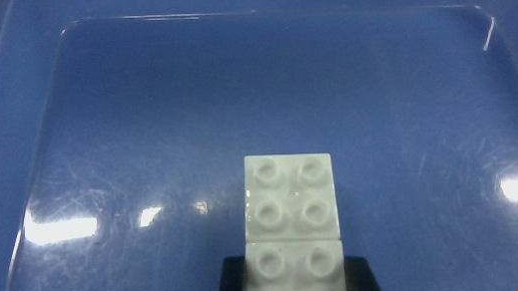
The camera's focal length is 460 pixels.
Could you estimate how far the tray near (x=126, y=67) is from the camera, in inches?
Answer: I'd say 8.5 in.
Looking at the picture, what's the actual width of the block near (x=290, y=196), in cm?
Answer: It's about 3.1 cm across.
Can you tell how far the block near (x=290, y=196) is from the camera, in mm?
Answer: Somewhere near 161 mm.
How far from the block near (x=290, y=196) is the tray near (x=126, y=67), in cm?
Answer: Roughly 10.6 cm.
